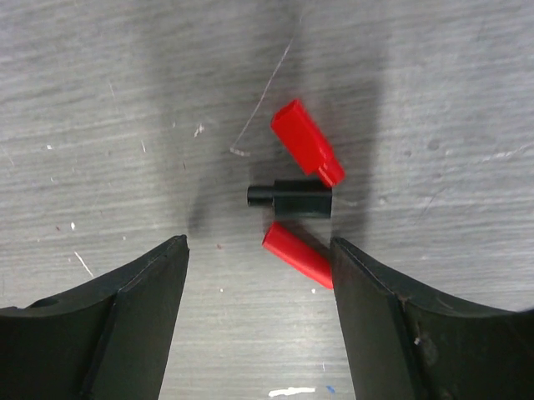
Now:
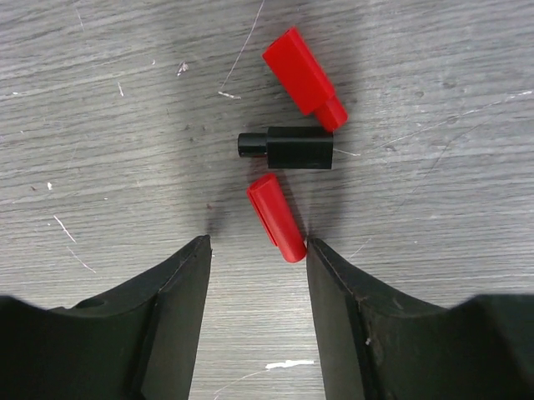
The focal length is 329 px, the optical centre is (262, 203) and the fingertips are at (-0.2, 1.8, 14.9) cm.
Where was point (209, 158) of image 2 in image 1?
[220, 206]
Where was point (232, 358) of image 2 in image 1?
[236, 386]
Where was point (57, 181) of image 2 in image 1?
[80, 222]
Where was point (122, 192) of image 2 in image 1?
[139, 233]
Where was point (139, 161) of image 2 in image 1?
[157, 206]
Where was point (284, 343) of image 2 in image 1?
[286, 372]
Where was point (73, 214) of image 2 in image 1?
[92, 251]
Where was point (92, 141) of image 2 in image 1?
[114, 188]
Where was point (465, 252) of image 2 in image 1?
[454, 289]
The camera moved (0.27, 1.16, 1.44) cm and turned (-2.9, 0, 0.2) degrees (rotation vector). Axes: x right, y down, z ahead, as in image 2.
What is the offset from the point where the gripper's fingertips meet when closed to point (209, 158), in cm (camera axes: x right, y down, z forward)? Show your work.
Same point in image 1: (220, 206)
Lens distortion: small
Corrected for the turn = (220, 206) rotated by (2.9, 0, -0.2) degrees = (220, 189)
Shift in y = 189 - 158 = 31 px
Pixels from centre = 189 - 203 = -14 px
Depth = (focal length · move down - pixels from centre · move ahead) / shift = (329 · 1.16 - (-14) · 1.44) / 31 = (381.64 - (-20.16)) / 31 = 401.8 / 31 = 13.0 cm
Right of the camera = (x - centre x) · depth / focal length = (209 - 262) · 13.0 / 329 = -2.1 cm
Down from the camera = (y - centre y) · depth / focal length = (158 - 203) · 13.0 / 329 = -1.8 cm
From the fingertips = (right, down, depth) - fingertips = (-2.1, -1.8, 13.0) - (-0.2, 1.8, 14.9) = (-1.9, -3.6, -1.9) cm
If I closed now, would that point be between the fingertips? no
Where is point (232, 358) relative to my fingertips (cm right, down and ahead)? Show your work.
Same point in image 1: (236, 386)
Lens distortion: small
Corrected for the turn = (236, 386) rotated by (2.9, 0, -0.2) degrees = (237, 365)
Shift in y = 365 - 358 = 7 px, too small to triangulate
Estimated depth ≈ 20.8 cm
Right of the camera = (x - centre x) · depth / focal length = (232 - 262) · 20.8 / 329 = -1.9 cm
Down from the camera = (y - centre y) · depth / focal length = (358 - 203) · 20.8 / 329 = 9.8 cm
From the fingertips = (right, down, depth) - fingertips = (-1.9, 9.8, 20.8) - (-0.2, 1.8, 14.9) = (-1.7, 8.0, 5.9) cm
If I closed now, would that point be between the fingertips? no
